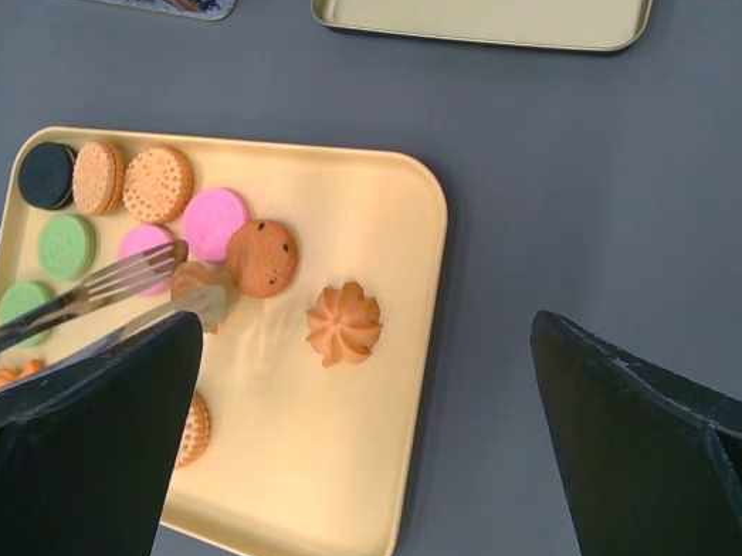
how far forward along the tool axis is the brown round cookie at pixel (263,254) relative to the finger tips
Say it as you would aloud. eleven centimetres
The brown round cookie at pixel (263,254), left of the hand or right of it? left
how much to nudge the hand left or right for the yellow tray at pixel (295,488)
Say it as you would aloud. four centimetres to the left
Need depth of the yellow tray at pixel (295,488) from the camera. Say it as you would aloud. thirty centimetres
